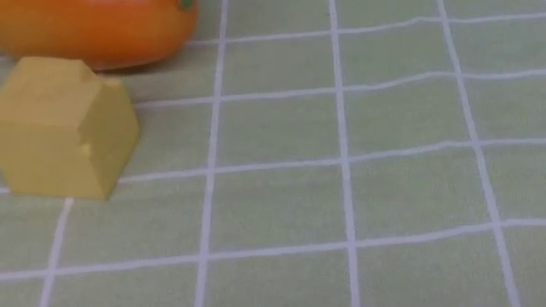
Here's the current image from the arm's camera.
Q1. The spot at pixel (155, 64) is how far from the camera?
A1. Roughly 36.5 centimetres.

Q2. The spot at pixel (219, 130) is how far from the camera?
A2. Roughly 32.9 centimetres.

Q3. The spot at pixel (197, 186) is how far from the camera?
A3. Roughly 31.0 centimetres.

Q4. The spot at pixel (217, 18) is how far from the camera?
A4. Roughly 38.3 centimetres.

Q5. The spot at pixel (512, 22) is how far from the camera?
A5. Roughly 35.6 centimetres.

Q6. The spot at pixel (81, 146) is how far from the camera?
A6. Roughly 29.4 centimetres.

